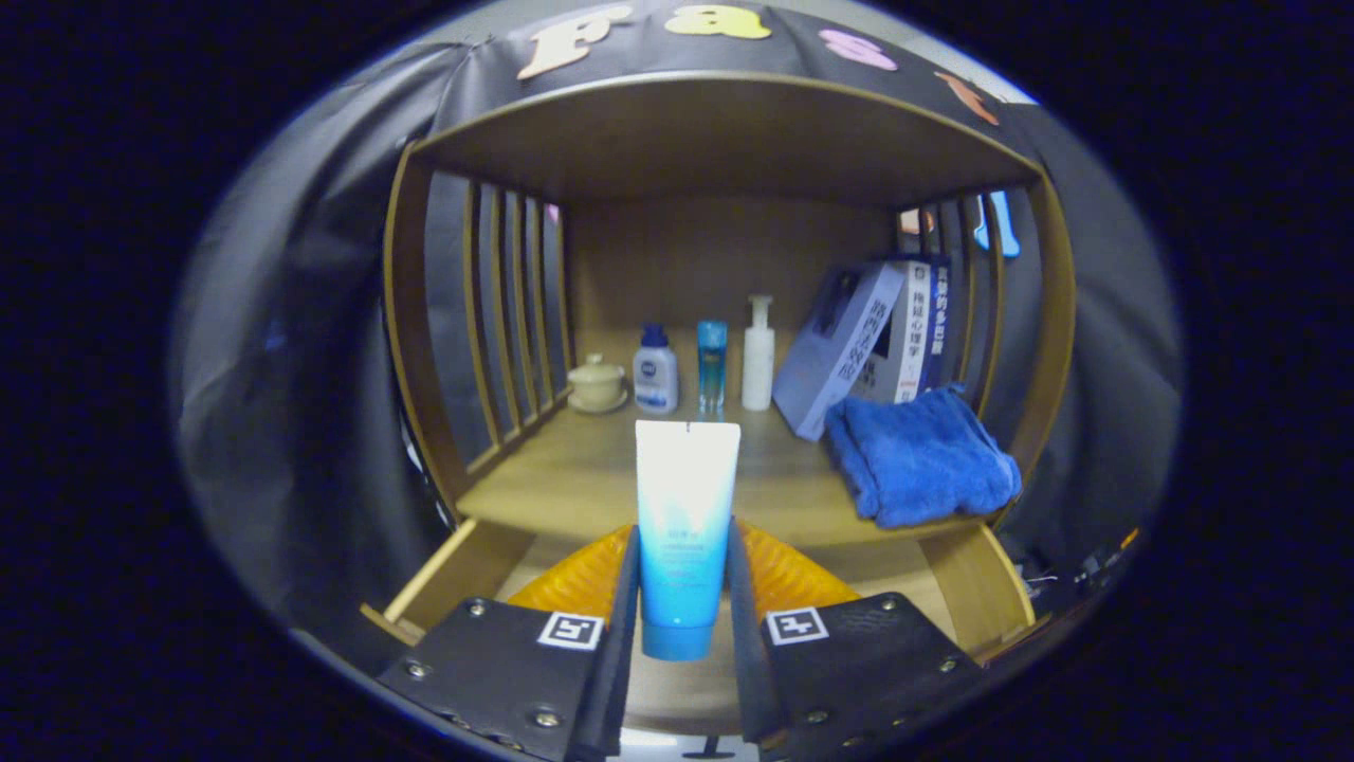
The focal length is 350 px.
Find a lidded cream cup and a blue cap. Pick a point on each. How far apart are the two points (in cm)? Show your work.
Lidded cream cup: at (598, 382), depth ≈ 46.5 cm
Blue cap: at (654, 338), depth ≈ 45.0 cm
Difference across the image ≈ 10.3 cm
Depth difference = 46.5 - 45.0 = 1.5 cm
Distance = sqrt(difference across the image^2 + depth difference^2) = sqrt(10.3^2 + 1.5^2) = 10.4 cm
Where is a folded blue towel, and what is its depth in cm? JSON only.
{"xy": [917, 456], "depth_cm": 23.6}
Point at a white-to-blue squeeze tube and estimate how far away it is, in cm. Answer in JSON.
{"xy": [683, 528], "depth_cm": 12.0}
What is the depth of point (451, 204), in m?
0.43
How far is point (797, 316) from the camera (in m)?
0.50
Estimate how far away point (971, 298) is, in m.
0.27
